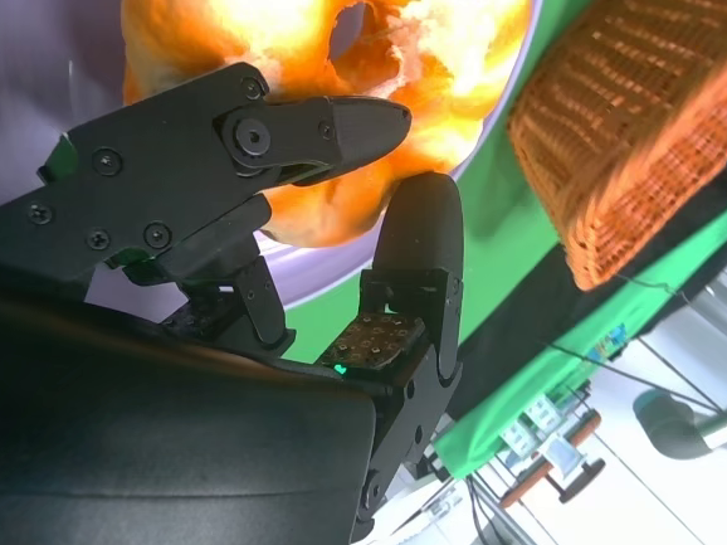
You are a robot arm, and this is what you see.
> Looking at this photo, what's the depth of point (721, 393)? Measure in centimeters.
Around 165.4 cm.
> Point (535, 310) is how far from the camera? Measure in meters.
Around 0.823 m.
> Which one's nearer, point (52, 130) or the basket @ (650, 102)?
Point (52, 130).
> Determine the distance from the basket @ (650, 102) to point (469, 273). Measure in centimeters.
The distance is about 22.3 cm.
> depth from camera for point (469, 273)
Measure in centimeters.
It's about 41.2 cm away.
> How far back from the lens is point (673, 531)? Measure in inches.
Somewhere near 67.1 in.
